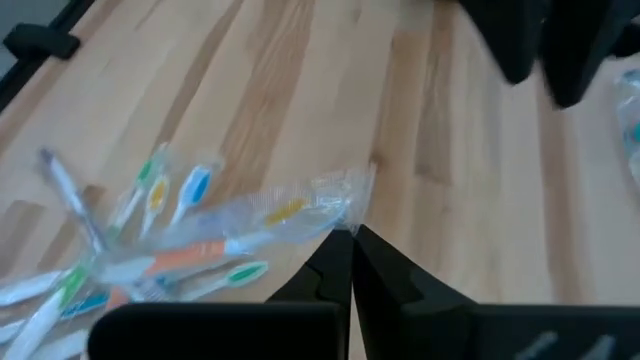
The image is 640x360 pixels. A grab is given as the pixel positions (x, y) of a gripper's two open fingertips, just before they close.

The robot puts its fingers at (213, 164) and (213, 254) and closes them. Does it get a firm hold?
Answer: Yes

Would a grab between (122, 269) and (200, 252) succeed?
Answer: No

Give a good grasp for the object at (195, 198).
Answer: [[175, 199], [234, 206]]

